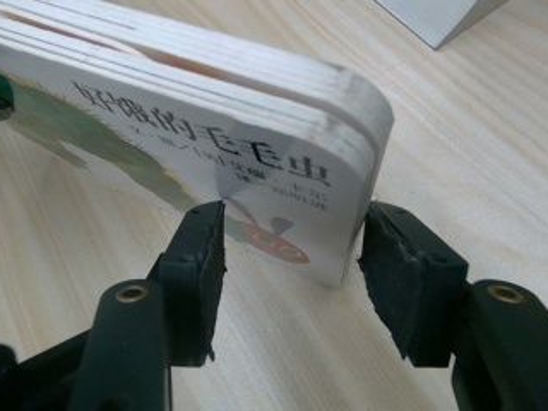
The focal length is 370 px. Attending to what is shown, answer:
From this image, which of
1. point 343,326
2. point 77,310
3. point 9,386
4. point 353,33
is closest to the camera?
point 9,386

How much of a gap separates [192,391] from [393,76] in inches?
7.17

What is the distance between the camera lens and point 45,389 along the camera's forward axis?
6.0 centimetres

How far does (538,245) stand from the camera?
0.161 m

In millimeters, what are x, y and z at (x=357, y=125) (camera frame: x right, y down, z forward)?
(15, -14, 67)

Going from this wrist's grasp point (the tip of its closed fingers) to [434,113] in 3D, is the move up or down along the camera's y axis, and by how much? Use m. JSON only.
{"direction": "up", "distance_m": 0.052}

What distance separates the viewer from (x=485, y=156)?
176 millimetres

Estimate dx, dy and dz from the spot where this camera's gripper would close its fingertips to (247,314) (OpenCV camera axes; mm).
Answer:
(-17, 43, 57)

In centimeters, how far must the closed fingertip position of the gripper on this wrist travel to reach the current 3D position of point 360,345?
7.7

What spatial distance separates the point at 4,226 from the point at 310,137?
212 mm

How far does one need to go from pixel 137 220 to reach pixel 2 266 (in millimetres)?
80

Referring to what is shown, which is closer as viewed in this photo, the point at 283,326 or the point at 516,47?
the point at 283,326

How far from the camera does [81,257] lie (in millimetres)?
191

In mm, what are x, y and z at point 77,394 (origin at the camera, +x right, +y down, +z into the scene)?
(-25, 24, 47)

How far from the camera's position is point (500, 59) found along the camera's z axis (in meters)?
0.190

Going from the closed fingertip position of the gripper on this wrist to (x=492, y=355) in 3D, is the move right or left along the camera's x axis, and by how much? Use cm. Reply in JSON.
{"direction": "right", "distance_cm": 2.9}

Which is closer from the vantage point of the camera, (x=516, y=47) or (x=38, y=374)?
(x=38, y=374)

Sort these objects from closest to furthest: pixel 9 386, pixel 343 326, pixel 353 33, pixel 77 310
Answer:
pixel 9 386 < pixel 343 326 < pixel 77 310 < pixel 353 33

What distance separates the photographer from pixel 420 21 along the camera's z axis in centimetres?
20.3

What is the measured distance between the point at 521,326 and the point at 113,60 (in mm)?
88

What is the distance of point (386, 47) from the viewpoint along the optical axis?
0.202 metres

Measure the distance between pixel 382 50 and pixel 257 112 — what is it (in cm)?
16.3

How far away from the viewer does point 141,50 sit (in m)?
0.074

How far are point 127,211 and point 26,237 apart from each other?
60mm

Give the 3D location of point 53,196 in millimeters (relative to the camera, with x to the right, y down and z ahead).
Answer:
(-124, -5, 205)

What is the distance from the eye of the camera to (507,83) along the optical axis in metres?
0.186
